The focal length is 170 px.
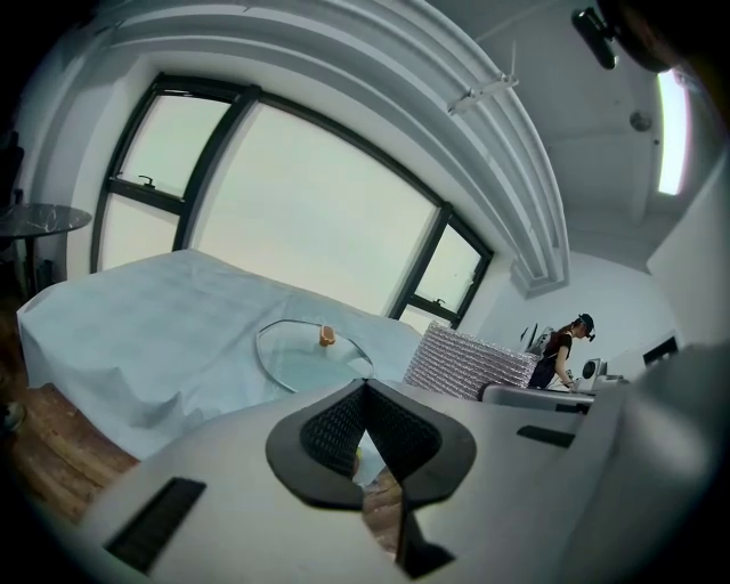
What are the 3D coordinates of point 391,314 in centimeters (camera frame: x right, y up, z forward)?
(23.9, -17.9, 148.3)

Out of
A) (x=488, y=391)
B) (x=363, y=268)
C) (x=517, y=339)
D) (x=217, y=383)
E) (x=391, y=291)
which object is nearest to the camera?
(x=488, y=391)

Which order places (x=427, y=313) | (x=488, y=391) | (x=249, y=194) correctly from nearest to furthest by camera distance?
(x=488, y=391), (x=249, y=194), (x=427, y=313)

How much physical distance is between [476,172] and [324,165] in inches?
44.43

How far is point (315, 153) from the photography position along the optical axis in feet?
3.13

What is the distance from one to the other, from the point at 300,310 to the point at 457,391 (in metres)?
0.58

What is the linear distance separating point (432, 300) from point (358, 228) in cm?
101.6

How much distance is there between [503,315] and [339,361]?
221.6 cm

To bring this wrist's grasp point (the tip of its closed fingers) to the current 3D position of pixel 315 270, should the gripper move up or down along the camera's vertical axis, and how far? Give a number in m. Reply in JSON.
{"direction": "up", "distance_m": 0.221}

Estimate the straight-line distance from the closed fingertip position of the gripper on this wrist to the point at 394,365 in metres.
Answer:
0.47

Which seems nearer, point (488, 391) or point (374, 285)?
point (488, 391)

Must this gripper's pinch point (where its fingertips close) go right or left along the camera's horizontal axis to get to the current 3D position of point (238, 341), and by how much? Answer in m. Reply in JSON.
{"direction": "left", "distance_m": 0.276}

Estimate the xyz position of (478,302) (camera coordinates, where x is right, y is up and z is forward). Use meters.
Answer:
(1.283, -0.102, 1.728)

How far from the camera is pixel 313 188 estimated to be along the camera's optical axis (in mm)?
1033

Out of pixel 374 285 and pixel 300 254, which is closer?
pixel 300 254

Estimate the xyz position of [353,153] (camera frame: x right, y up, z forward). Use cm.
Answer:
(-8.1, 100.5, 102.7)

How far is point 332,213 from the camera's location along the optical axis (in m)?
1.13

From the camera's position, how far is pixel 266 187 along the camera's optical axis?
929 millimetres

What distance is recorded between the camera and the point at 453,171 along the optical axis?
3.132 feet

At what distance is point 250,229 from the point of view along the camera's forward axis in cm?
98.0

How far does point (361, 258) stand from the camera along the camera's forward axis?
4.289ft

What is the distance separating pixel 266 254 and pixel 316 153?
77.9 cm

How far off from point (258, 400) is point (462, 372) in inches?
11.19

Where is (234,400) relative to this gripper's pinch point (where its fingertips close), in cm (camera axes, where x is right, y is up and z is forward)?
(-19.9, -10.4, 8.2)

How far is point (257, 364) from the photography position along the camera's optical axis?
28.5cm

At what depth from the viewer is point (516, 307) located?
1895mm

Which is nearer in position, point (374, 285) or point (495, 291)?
point (374, 285)
